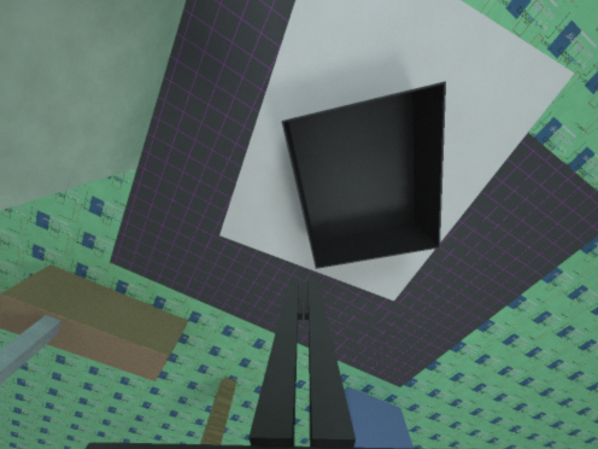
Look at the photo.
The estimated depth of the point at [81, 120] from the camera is 50 centimetres.
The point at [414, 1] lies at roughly 28 centimetres from the camera.
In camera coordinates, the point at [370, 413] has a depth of 159 centimetres.
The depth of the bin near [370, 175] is 37 centimetres.
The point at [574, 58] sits 85 centimetres from the camera.
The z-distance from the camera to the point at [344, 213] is 39 centimetres.
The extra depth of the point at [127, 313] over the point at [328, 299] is 82 centimetres.
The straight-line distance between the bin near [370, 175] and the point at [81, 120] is 60 centimetres.
